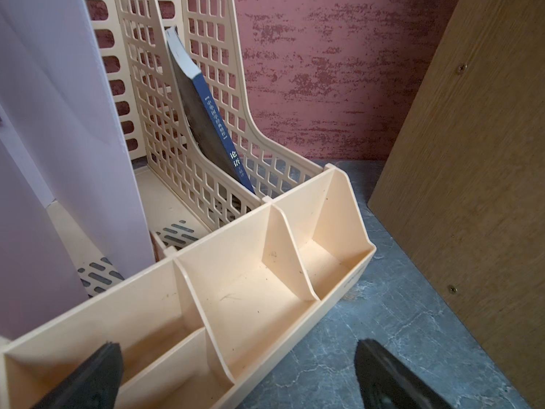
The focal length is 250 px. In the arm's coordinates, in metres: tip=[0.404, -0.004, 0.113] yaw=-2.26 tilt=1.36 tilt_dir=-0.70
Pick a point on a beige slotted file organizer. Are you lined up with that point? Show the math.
Beige slotted file organizer: at (223, 306)
Spot straight below the gripper: (234, 405)
Gap right in the image ≈ -0.009 m
Gap up in the image ≈ 0.061 m
Image right, in the arm's axes = (cos(yaw), sin(yaw)) = (cos(-2.26), sin(-2.26)) = (-0.636, -0.772)
Image up, in the arm's axes = (-sin(yaw), cos(yaw)) = (0.772, -0.636)
Move = gap right × image right + gap up × image up = -0.009 × (-0.636, -0.772) + 0.061 × (0.772, -0.636) = (0.053, -0.032) m
Goal = tip + move = (0.404, -0.004) + (0.053, -0.032) = (0.457, -0.036) m
Length of the move = √(0.053² + (-0.032)²) = 0.062 m
Lined up (within 0.02 m)? 0.062 ≥ 0.02, so no
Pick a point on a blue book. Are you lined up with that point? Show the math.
Blue book: at (206, 123)
Spot straight below the gripper: (234, 405)
Gap right in the image ≈ -0.026 m
Gap up in the image ≈ 0.138 m
Image right, in the arm's axes = (cos(yaw), sin(yaw)) = (cos(-2.26), sin(-2.26)) = (-0.636, -0.772)
Image up, in the arm's axes = (-sin(yaw), cos(yaw)) = (0.772, -0.636)
Move = gap right × image right + gap up × image up = -0.026 × (-0.636, -0.772) + 0.138 × (0.772, -0.636) = (0.123, -0.068) m
Goal = tip + move = (0.404, -0.004) + (0.123, -0.068) = (0.527, -0.072) m
Length of the move = √(0.123² + (-0.068)²) = 0.141 m
Lined up (within 0.02 m)? 0.141 ≥ 0.02, so no
